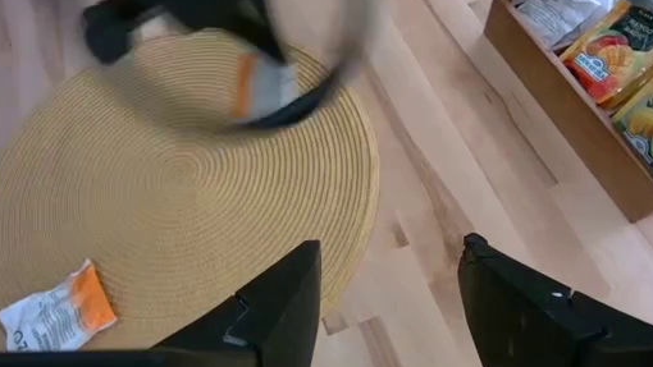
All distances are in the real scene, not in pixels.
- What's the straight distance from the spot at pixel (x=476, y=180) over to the spot at pixel (x=95, y=37)?
- around 11.8 in
- Hey, which is nearer the camera, the spot at pixel (x=461, y=9) or the spot at pixel (x=270, y=100)?
- the spot at pixel (x=270, y=100)
- How far would I have to move to get from the spot at pixel (x=154, y=157) to the spot at pixel (x=639, y=279) in a straight line?
- around 16.8 in
- in the picture how much farther away the spot at pixel (x=639, y=279) is than the spot at pixel (x=95, y=37)
- around 1.7 in
